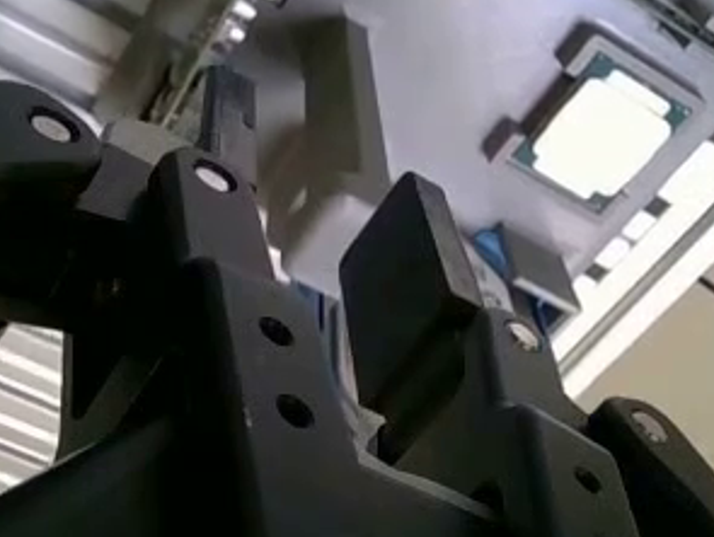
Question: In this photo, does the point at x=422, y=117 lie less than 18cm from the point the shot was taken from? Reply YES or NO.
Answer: NO

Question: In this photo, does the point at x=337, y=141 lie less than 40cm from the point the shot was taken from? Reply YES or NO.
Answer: YES

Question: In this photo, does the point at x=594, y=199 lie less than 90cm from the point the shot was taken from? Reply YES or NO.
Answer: YES

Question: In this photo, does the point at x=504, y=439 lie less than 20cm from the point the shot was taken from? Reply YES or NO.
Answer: YES

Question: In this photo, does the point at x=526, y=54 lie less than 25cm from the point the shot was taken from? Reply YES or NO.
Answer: NO

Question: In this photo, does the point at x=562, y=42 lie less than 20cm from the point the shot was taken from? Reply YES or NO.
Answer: NO

